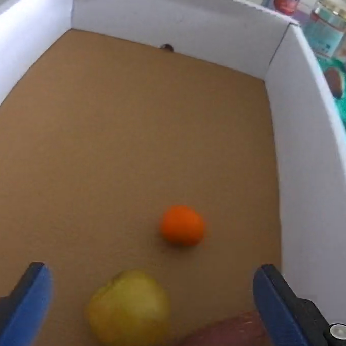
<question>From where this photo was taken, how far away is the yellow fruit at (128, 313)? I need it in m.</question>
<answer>Relative to the camera, the yellow fruit at (128, 313) sits at a depth of 0.162 metres.</answer>
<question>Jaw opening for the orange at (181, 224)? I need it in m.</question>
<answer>The breadth of the orange at (181, 224) is about 0.035 metres.</answer>
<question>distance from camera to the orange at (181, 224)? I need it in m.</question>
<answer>The camera is separated from the orange at (181, 224) by 0.226 metres.</answer>
